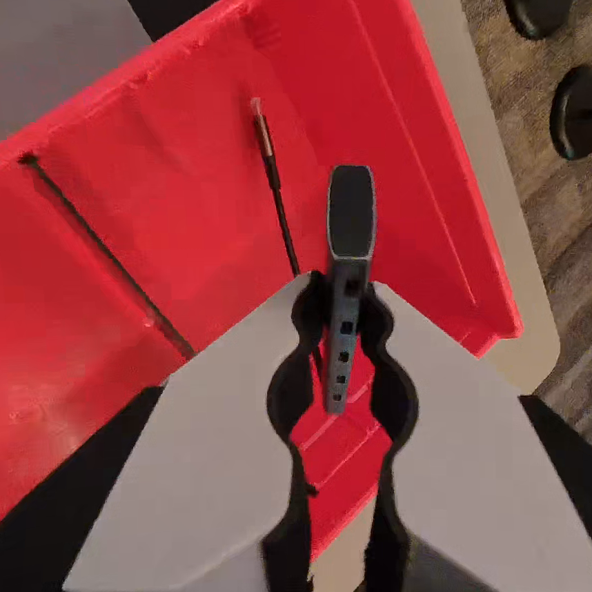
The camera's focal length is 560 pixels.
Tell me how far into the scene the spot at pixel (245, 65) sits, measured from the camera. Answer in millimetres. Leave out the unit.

295

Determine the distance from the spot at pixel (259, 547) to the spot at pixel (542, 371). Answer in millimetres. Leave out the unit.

490

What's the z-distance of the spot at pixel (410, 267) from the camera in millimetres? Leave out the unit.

335

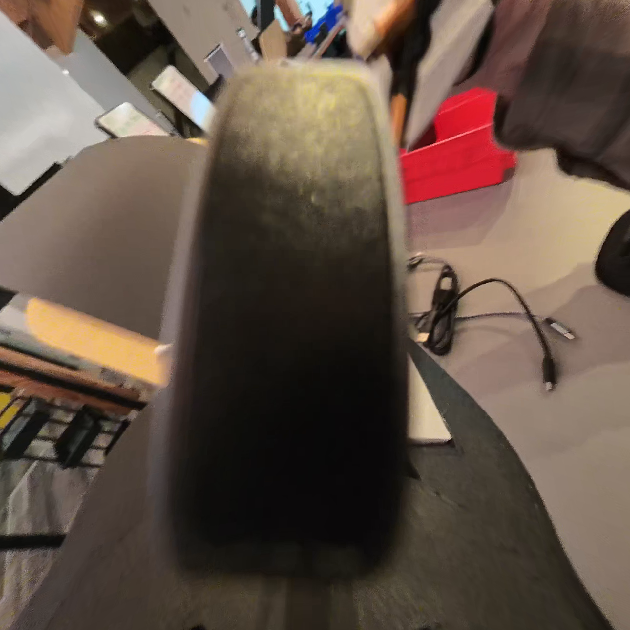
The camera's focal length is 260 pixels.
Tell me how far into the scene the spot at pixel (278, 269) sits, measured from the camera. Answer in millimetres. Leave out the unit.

48

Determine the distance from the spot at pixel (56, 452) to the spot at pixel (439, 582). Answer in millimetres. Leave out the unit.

2435

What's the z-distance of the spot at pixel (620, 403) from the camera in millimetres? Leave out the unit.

227

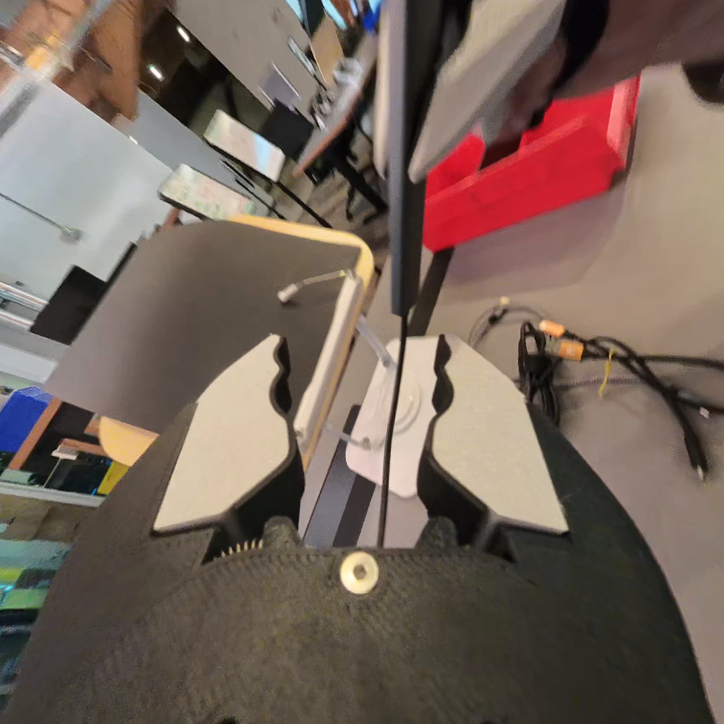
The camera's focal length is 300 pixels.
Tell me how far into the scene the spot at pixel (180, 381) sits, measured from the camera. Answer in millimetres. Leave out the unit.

342

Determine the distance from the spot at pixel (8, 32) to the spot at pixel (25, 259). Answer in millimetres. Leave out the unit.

1852

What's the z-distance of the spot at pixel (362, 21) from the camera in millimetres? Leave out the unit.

2694

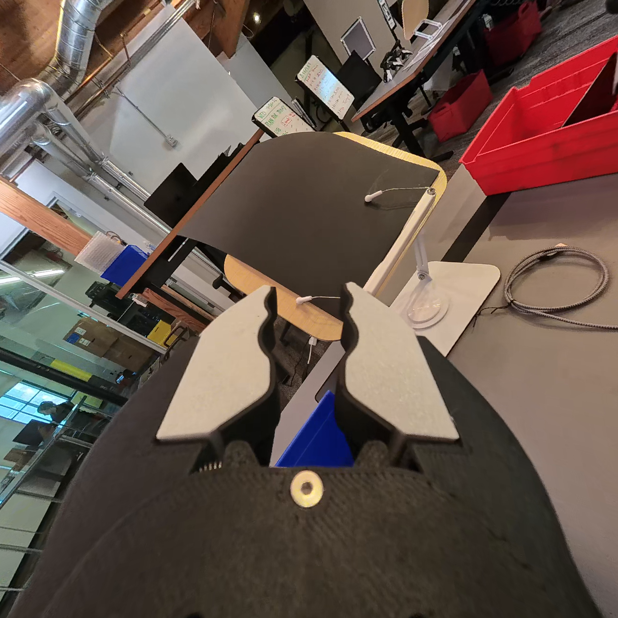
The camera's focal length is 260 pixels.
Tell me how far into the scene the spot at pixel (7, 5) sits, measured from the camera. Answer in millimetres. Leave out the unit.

2383

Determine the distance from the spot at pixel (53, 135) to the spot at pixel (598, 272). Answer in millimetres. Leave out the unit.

3716

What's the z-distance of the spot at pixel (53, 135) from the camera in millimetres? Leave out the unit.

2369

